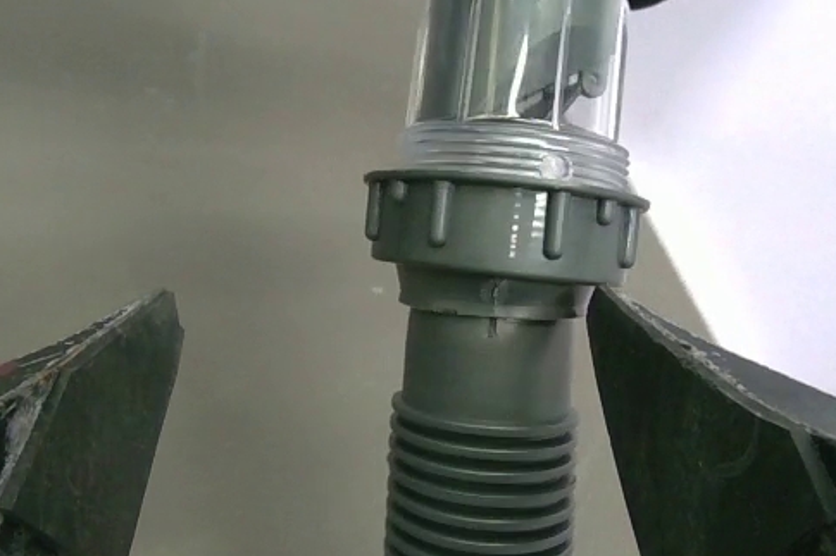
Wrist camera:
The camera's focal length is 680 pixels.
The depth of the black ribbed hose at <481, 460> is 14 centimeters.
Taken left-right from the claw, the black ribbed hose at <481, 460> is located 2 centimeters right.
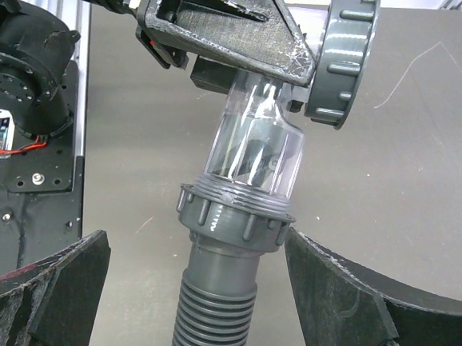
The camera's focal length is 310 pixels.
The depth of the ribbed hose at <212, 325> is 17 centimeters.
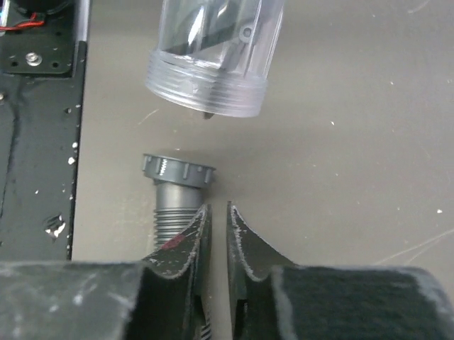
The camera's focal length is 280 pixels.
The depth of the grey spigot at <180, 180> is 23 centimeters.
